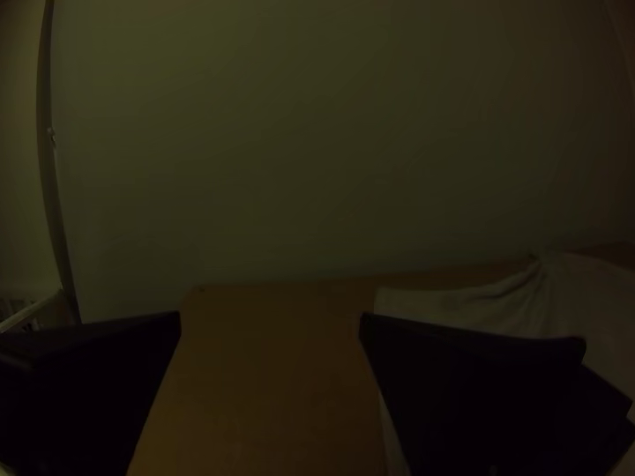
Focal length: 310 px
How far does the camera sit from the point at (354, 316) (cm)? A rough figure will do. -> 42 centimetres or so.
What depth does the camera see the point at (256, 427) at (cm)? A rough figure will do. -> 22 centimetres from the camera.
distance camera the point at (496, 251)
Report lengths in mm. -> Looks like 602 millimetres.
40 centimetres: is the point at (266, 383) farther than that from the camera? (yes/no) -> no
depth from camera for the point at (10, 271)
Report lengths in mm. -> Depth: 558 millimetres.
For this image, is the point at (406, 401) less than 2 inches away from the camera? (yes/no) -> no
